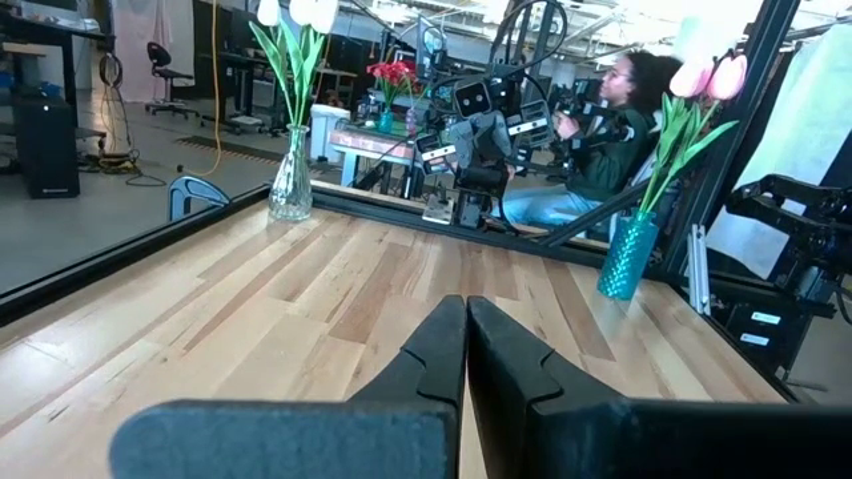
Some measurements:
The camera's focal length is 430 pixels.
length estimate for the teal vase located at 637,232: 13 cm.
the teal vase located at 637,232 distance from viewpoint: 61 cm.
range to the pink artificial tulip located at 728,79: 50 cm.
